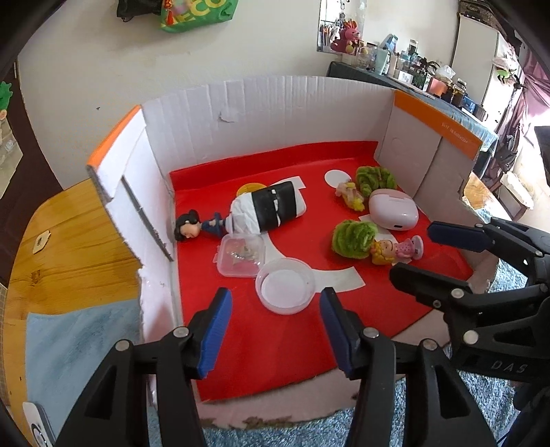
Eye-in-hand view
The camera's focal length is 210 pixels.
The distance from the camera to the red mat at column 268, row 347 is 12.1 centimetres.
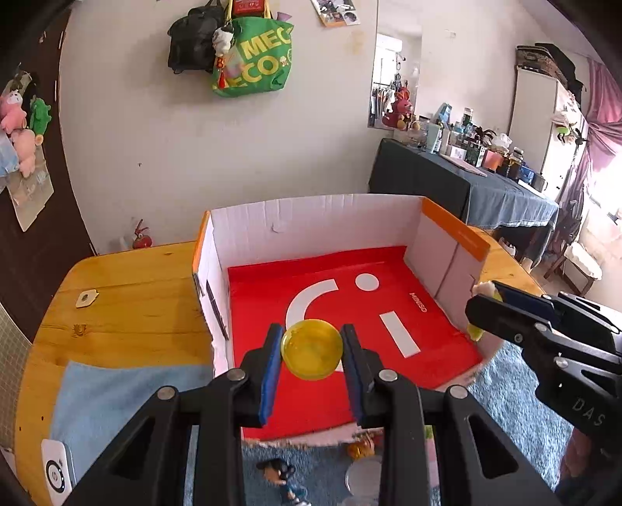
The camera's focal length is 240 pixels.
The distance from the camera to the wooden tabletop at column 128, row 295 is 28.1 centimetres.
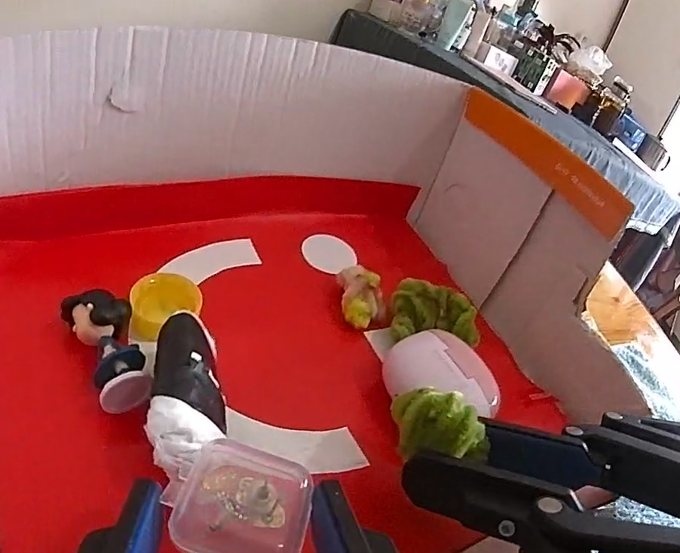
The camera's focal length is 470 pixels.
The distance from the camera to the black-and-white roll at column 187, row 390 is 13.0 centimetres.
